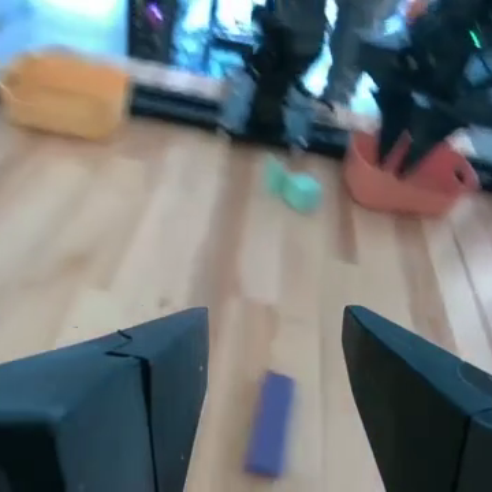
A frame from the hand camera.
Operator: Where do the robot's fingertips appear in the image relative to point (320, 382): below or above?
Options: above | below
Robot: above
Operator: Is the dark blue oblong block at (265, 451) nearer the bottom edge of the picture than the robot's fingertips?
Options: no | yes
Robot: yes
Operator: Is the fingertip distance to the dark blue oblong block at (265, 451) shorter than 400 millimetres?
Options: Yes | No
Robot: Yes
